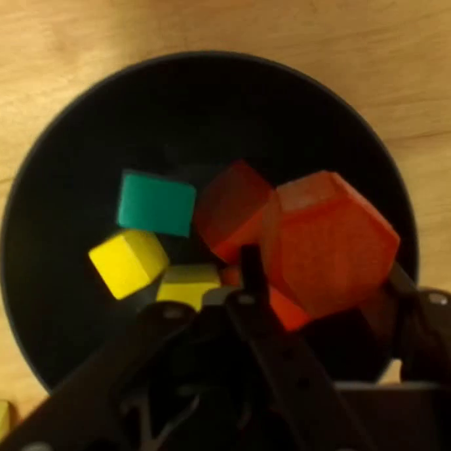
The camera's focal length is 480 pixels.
Q: Does the lime-yellow cube at x=130, y=259 measure wider than 21mm across?
A: Yes
Q: need distance the red block at x=235, y=195 to the lime-yellow cube at x=130, y=259
Reply in plain English.
A: ~61mm
